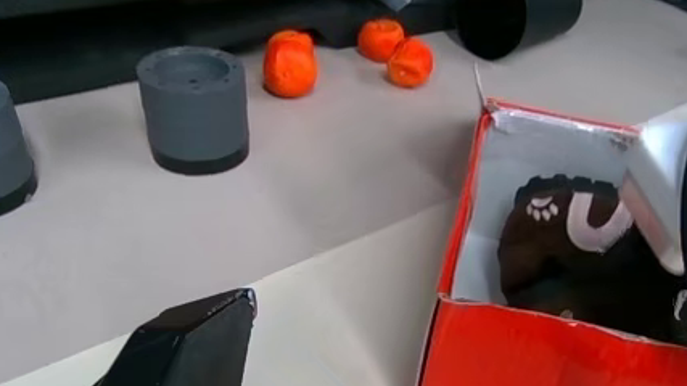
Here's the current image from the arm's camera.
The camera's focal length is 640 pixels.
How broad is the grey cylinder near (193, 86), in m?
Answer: approximately 0.06m
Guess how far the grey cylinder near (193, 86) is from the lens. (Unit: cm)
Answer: approximately 37cm
